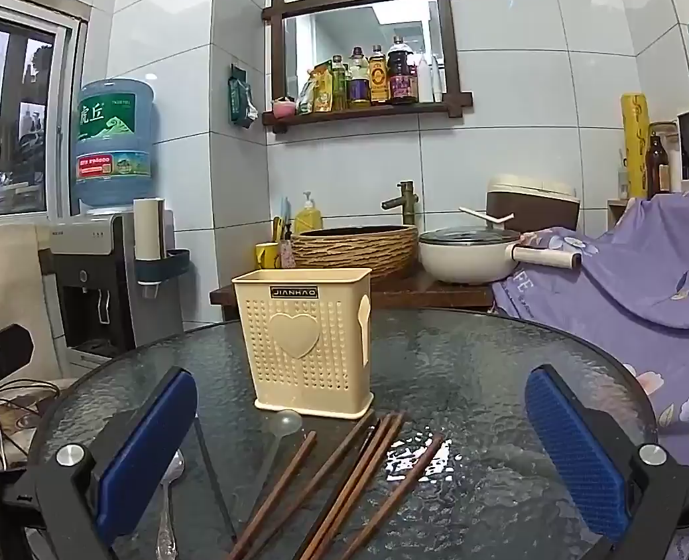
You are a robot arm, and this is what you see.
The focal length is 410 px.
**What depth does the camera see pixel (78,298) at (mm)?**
It's roughly 1083 millimetres from the lens.

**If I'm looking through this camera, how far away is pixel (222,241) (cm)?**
Pixel (222,241) sits about 124.0 centimetres away.

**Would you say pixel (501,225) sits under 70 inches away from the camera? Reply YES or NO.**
YES.

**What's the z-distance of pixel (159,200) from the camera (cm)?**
Roughly 101.1 centimetres.

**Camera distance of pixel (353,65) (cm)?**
I'd say 131.7 centimetres.

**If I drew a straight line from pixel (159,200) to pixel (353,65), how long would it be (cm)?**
approx 82.7 centimetres

